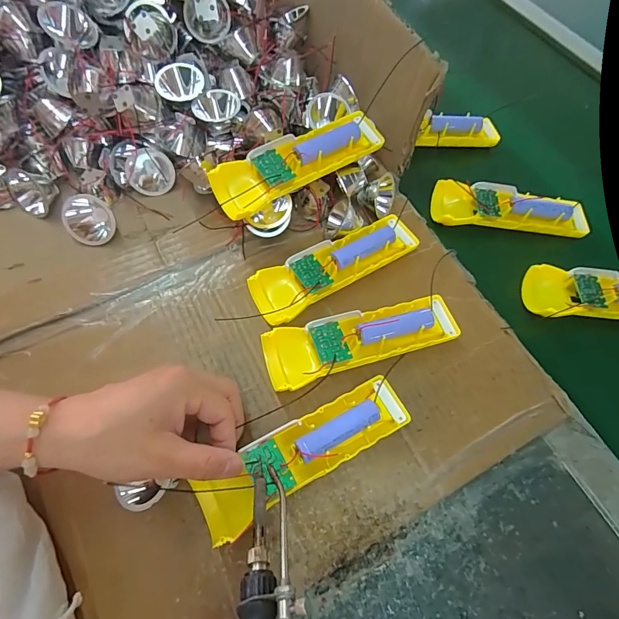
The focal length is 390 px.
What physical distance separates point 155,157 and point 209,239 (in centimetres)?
8.9

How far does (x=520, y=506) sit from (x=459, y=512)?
0.04m

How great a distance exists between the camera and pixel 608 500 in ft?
0.92

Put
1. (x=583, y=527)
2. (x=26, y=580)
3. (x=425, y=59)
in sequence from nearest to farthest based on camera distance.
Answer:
(x=26, y=580), (x=583, y=527), (x=425, y=59)

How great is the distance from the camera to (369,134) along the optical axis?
34.6 centimetres

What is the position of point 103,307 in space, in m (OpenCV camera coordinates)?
(-0.174, -0.002, 0.327)

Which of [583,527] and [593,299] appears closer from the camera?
[583,527]

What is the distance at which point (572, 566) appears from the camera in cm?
26.4

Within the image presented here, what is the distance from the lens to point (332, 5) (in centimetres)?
37.3

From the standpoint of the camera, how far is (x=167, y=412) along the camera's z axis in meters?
0.23

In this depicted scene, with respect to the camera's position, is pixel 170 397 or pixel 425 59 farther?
pixel 425 59

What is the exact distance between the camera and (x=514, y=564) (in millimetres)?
266

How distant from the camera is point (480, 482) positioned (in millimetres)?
288

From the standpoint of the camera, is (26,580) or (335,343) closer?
(26,580)

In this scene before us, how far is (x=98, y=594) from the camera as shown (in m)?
0.25

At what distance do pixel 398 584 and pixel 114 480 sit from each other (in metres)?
0.20

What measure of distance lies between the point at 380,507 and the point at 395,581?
0.05m

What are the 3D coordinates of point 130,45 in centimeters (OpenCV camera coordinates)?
(-16.1, -23.7, 34.7)

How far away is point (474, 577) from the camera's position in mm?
264

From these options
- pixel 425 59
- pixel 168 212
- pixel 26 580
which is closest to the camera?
pixel 26 580

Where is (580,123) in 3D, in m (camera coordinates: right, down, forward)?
(0.332, -0.228, 0.476)

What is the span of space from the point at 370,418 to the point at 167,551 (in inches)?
6.52

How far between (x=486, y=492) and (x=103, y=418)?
0.27 m
